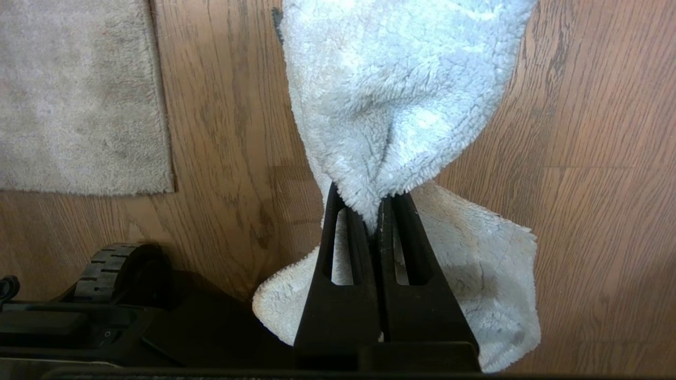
* **lens-to-spot at pixel <251, 95> distance:** 455 millimetres
* **the spot at pixel <129, 82> vs the spot at pixel <25, 283> nearer camera:** the spot at pixel <129, 82>
* **sensor-to-spot at pixel <176, 283> distance:** 564 millimetres
* **d(the spot at pixel <251, 95>, the spot at pixel <129, 82>):** 156 millimetres
* **more remote of the spot at pixel <657, 339> and the spot at pixel <67, 103>:** the spot at pixel <657, 339>
* **depth at the spot at pixel <568, 243>:** 514 millimetres
* **distance the spot at pixel <25, 283> to the spot at pixel <657, 339>:** 1109 millimetres
